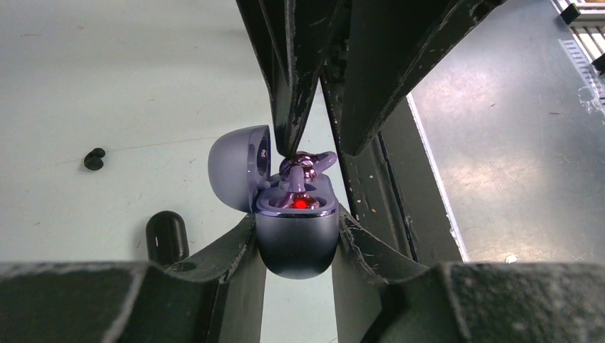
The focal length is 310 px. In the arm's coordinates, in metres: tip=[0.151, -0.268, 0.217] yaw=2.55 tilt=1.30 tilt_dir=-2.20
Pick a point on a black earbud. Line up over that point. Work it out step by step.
Black earbud: pixel (93, 162)
Where the gripper would land: (301, 211)
Gap right in the picture ≈ -0.217 m
Gap up in the picture ≈ 0.111 m
Picture right, in the arm's axes = (cos(yaw), sin(yaw)) = (cos(2.55), sin(2.55)) = (-0.830, 0.558)
Picture up, in the arm's axes = (-sin(yaw), cos(yaw)) = (-0.558, -0.830)
Move = gap right × picture right + gap up × picture up = -0.217 × (-0.830, 0.558) + 0.111 × (-0.558, -0.830) = (0.118, -0.213) m
Goal = tip + move = (0.151, -0.268) + (0.118, -0.213) = (0.269, -0.481) m
Length of the move = √(0.118² + (-0.213)²) = 0.244 m
Lined up before moving (within 0.02 m)? 0.244 ≥ 0.02, so no
